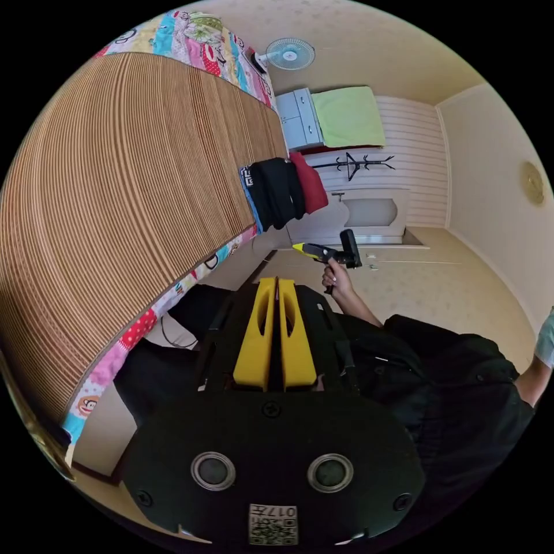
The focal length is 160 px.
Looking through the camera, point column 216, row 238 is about 58.1 centimetres away.
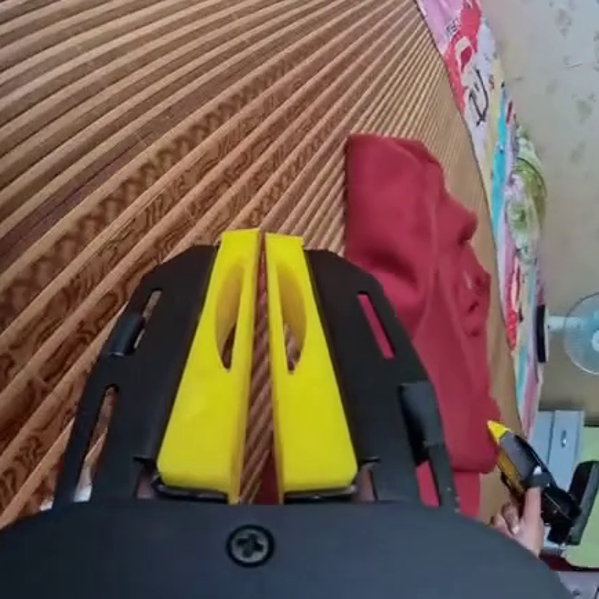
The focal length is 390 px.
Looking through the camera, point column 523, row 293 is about 120.1 centimetres away.
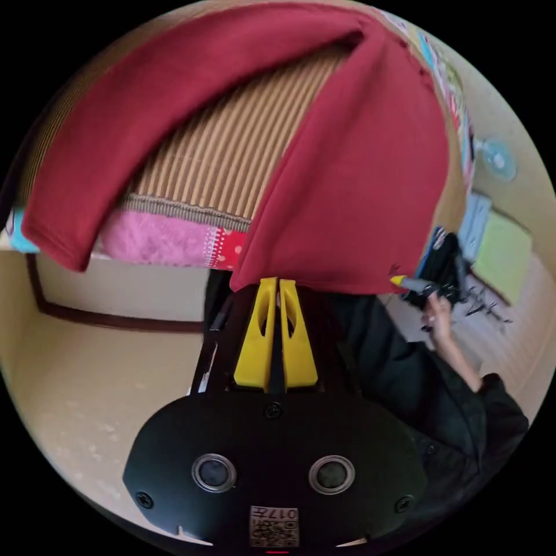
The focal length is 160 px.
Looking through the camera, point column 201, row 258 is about 23.0 centimetres away.
